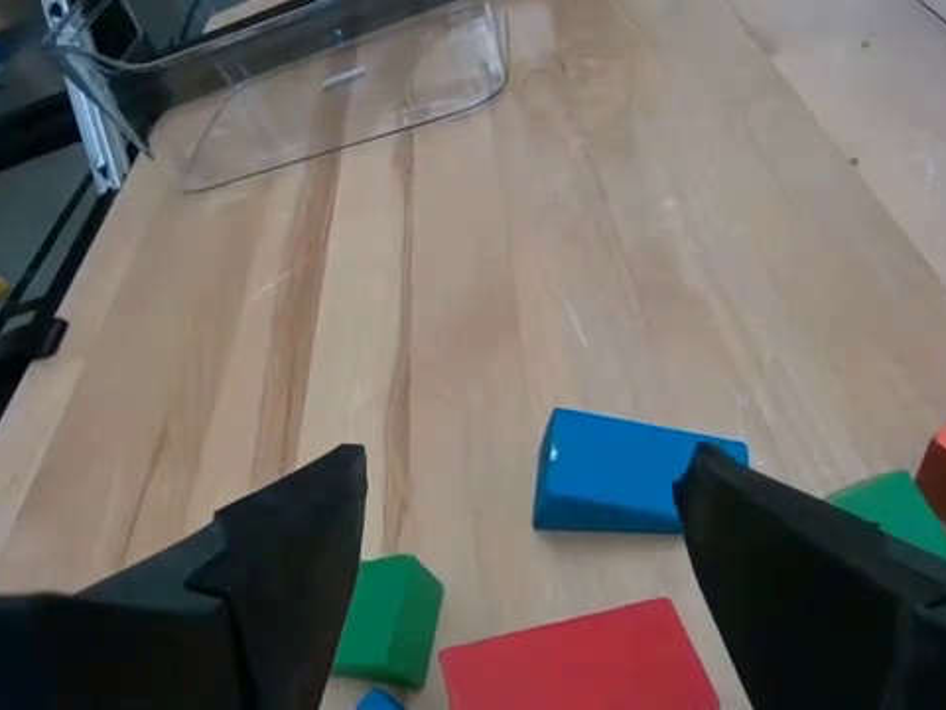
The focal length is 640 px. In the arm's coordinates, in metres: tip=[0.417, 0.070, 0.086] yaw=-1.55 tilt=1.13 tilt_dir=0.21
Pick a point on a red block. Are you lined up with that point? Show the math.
Red block: at (609, 659)
Spot straight below the gripper: (621, 621)
Gap right in the picture ≈ -0.004 m
Gap up in the picture ≈ -0.009 m
Picture right, in the arm's axes = (cos(yaw), sin(yaw)) = (cos(-1.55), sin(-1.55)) = (0.021, -1.000)
Picture up, in the arm's axes = (-sin(yaw), cos(yaw)) = (1.000, 0.021)
Move = gap right * picture right + gap up * picture up = -0.004 * (0.021, -1.000) + (-0.009) * (1.000, 0.021) = (-0.009, 0.004) m
Goal = tip + move = (0.417, 0.070) + (-0.009, 0.004) = (0.408, 0.074) m
Length of the move = sqrt((-0.009)^2 + 0.004^2) = 0.010 m
Lined up (within 0.02 m)? 0.010 < 0.02, so yes
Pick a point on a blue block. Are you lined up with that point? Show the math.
Blue block: at (613, 462)
Spot straight below the gripper: (621, 621)
Gap right in the picture ≈ 0.006 m
Gap up in the picture ≈ 0.043 m
Picture right, in the arm's axes = (cos(yaw), sin(yaw)) = (cos(-1.55), sin(-1.55)) = (0.021, -1.000)
Picture up, in the arm's axes = (-sin(yaw), cos(yaw)) = (1.000, 0.021)
Move = gap right * picture right + gap up * picture up = 0.006 * (0.021, -1.000) + 0.043 * (1.000, 0.021) = (0.043, -0.005) m
Goal = tip + move = (0.417, 0.070) + (0.043, -0.005) = (0.460, 0.065) m
Length of the move = sqrt(0.043^2 + (-0.005)^2) = 0.043 m
Lined up (within 0.02 m)? 0.043 >= 0.02, so no
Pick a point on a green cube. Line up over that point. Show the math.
Green cube: at (395, 608)
Spot straight below the gripper: (621, 621)
Gap right in the picture ≈ -0.058 m
Gap up in the picture ≈ 0.006 m
Picture right, in the arm's axes = (cos(yaw), sin(yaw)) = (cos(-1.55), sin(-1.55)) = (0.021, -1.000)
Picture up, in the arm's axes = (-sin(yaw), cos(yaw)) = (1.000, 0.021)
Move = gap right * picture right + gap up * picture up = -0.058 * (0.021, -1.000) + 0.006 * (1.000, 0.021) = (0.005, 0.058) m
Goal = tip + move = (0.417, 0.070) + (0.005, 0.058) = (0.422, 0.128) m
Length of the move = sqrt(0.005^2 + 0.058^2) = 0.058 m
Lined up already (within 0.02 m)? 0.058 >= 0.02, so no
